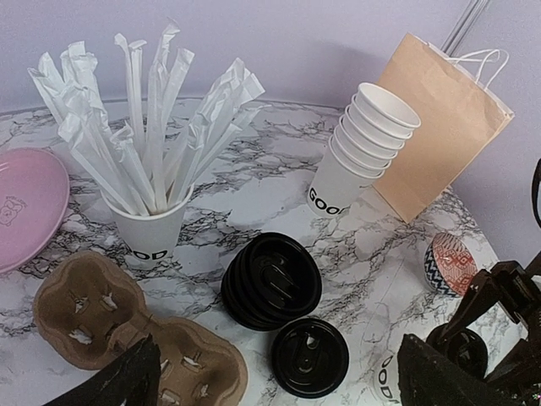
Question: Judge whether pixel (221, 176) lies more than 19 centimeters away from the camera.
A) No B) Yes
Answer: B)

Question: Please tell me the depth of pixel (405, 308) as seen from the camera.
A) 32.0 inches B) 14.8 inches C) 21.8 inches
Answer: B)

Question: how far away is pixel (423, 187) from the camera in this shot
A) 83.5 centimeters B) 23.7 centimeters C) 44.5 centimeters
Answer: C)

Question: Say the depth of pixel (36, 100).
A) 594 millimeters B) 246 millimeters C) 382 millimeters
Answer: C)

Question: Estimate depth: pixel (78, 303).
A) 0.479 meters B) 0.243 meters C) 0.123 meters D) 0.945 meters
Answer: B)

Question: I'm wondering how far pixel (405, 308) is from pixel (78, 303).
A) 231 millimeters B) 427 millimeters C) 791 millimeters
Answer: B)

